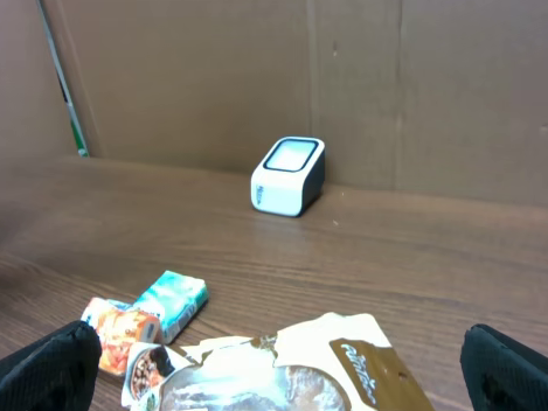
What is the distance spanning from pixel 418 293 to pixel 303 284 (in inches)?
4.82

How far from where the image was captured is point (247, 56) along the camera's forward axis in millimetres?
673

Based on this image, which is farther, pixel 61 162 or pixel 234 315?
pixel 61 162

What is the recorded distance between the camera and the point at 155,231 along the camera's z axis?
0.573 metres

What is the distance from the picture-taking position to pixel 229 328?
372 millimetres

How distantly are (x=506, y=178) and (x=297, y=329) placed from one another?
413mm

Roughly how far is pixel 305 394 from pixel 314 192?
1.242 feet

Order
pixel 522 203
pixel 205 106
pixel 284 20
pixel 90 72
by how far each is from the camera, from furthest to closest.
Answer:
pixel 90 72
pixel 205 106
pixel 284 20
pixel 522 203

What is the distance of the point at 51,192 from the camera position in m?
0.775

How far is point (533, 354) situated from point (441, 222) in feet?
1.580

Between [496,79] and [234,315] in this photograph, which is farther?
[496,79]

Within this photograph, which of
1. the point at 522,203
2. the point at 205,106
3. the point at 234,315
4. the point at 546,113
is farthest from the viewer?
the point at 205,106

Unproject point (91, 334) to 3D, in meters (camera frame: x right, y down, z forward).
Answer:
(-0.045, 0.032, 0.095)

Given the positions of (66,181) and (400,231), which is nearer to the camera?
(400,231)

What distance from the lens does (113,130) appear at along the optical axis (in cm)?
95.3

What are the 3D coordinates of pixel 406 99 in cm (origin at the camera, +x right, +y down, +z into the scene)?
(20.0, -16.0, 56.7)

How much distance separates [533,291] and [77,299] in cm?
49.3

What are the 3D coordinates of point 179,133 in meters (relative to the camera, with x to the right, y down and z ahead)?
(-0.208, -0.158, 0.837)

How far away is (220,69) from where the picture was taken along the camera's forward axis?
0.714 metres

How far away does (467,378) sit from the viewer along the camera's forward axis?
92 mm

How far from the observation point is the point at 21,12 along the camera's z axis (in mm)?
928

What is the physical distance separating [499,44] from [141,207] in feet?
1.948

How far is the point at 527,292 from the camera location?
37.5 cm
